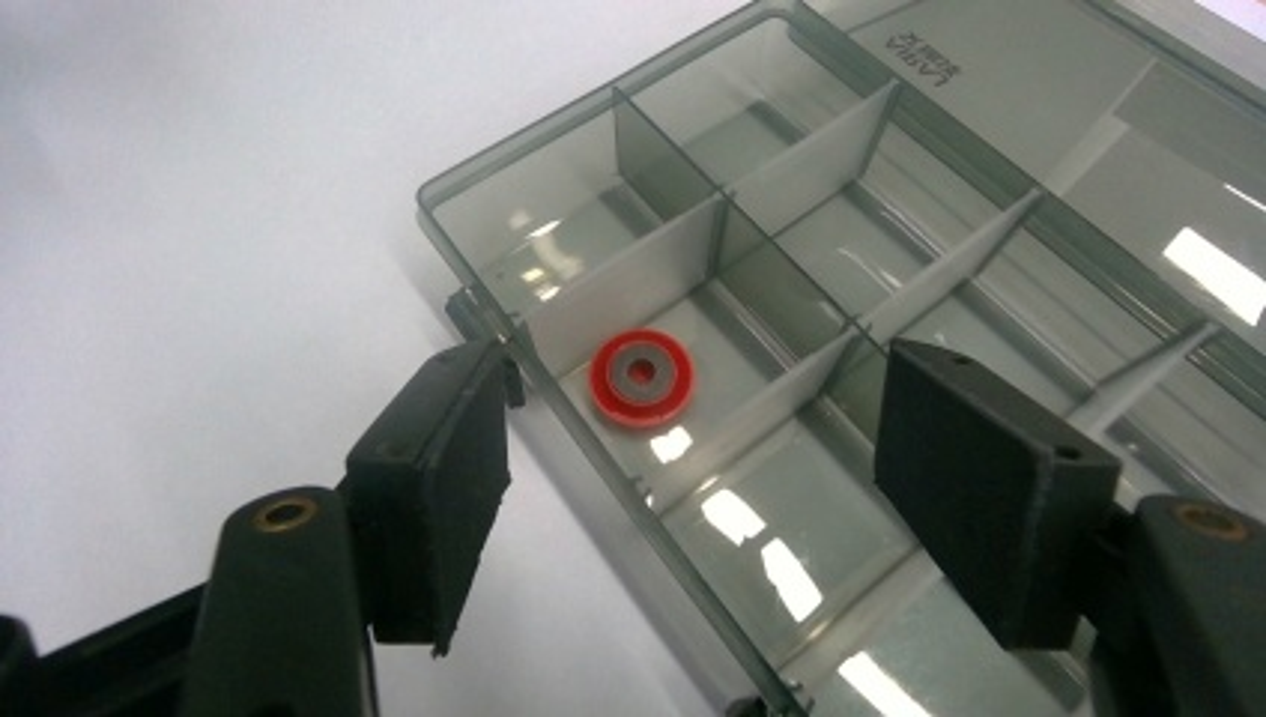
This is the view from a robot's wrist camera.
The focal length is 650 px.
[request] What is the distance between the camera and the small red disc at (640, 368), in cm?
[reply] Approximately 18.3 centimetres.
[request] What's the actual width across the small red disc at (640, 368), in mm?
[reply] About 28 millimetres.
